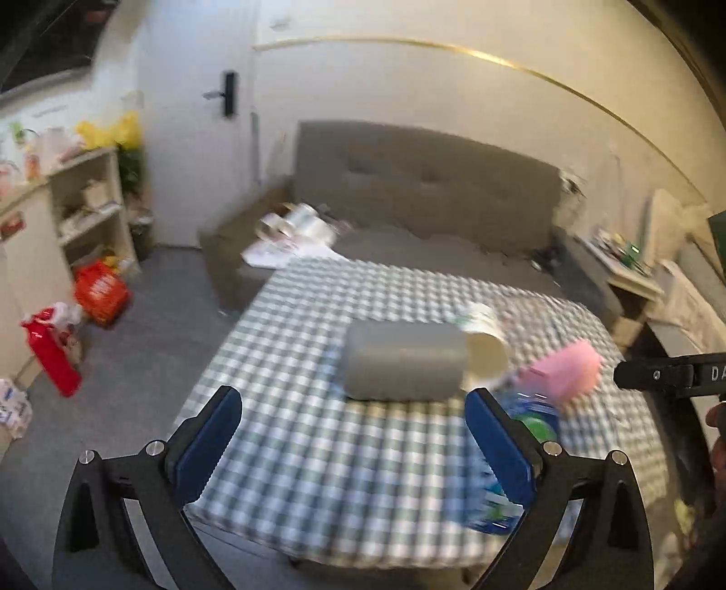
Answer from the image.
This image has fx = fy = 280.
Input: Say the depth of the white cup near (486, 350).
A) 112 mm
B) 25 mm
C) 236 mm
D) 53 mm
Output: C
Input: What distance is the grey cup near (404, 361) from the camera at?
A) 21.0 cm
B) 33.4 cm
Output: A
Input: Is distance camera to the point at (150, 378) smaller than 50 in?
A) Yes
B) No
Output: A
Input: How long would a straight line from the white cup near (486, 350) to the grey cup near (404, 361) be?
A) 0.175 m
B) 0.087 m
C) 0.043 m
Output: B
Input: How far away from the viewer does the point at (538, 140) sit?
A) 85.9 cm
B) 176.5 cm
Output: A
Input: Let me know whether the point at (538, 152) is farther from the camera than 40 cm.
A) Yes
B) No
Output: A
